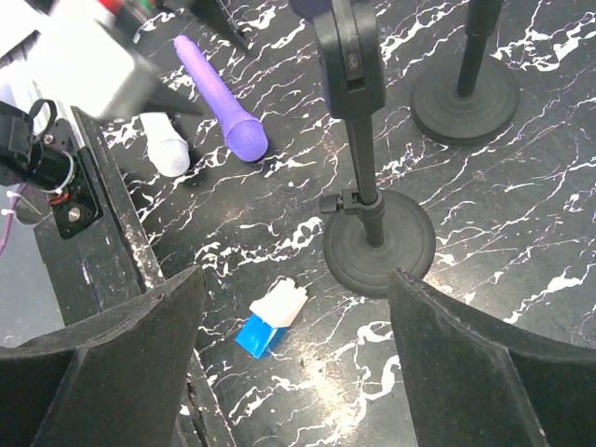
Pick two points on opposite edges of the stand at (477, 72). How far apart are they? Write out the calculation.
Actual size ≈ 8.8 cm
Edge pixels: (425, 72), (511, 72)
Size in the image = 511 − 425 = 86 px
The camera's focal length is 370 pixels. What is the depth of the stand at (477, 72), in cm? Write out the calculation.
Depth = focal length × actual size / size in the image = 370 × 8.8 / 86 = 37.9 cm
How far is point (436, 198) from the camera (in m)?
0.383
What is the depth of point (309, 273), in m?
0.402
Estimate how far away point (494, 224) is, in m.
0.361
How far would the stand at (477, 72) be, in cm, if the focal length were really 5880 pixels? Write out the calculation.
Depth = focal length × actual size / size in the image = 5880 × 8.8 / 86 = 601.7 cm
